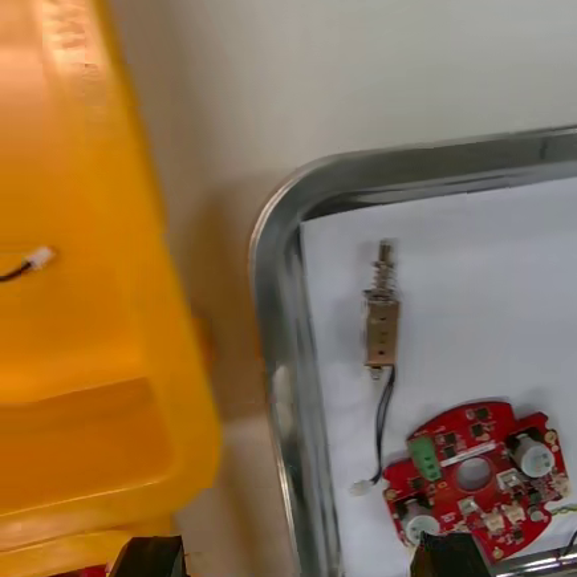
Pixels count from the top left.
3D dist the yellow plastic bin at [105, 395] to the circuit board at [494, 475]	189 mm
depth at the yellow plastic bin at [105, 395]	218 mm
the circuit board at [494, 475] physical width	91 mm
